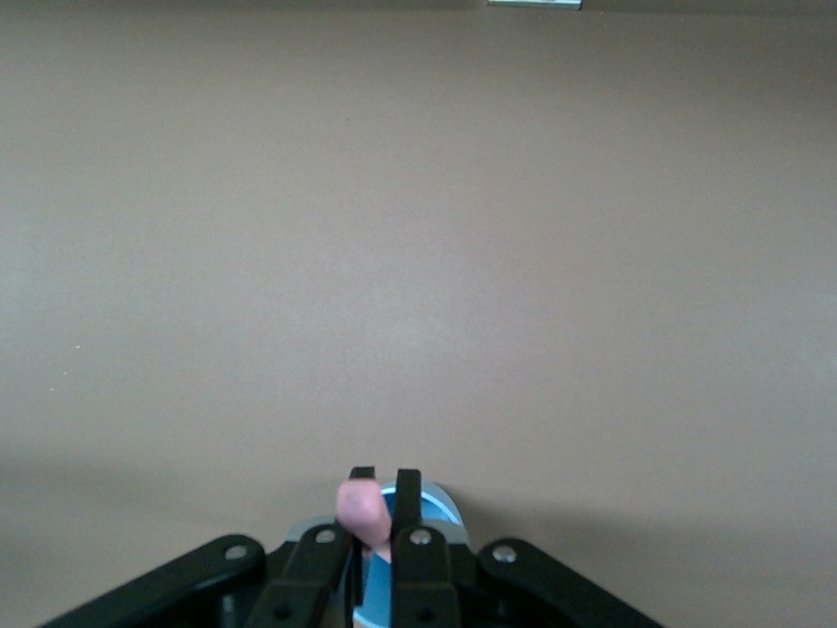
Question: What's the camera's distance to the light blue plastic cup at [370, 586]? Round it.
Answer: 0.29 m

